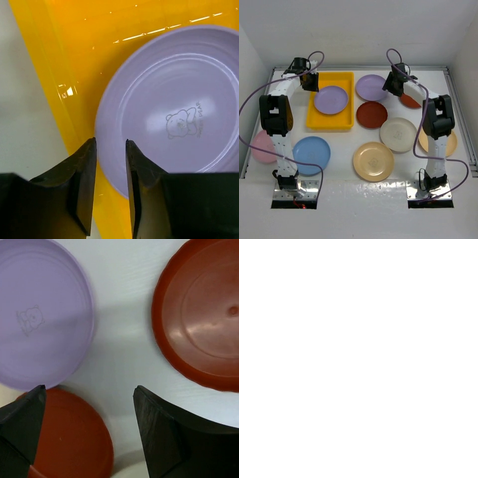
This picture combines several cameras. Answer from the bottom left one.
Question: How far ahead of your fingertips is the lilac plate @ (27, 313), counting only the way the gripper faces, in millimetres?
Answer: Around 150 millimetres

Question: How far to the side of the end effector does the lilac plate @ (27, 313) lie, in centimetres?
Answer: 8.8 centimetres to the left

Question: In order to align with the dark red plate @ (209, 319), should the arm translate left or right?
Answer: Right

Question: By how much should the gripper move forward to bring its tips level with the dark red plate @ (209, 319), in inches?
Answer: Around 3.7 inches

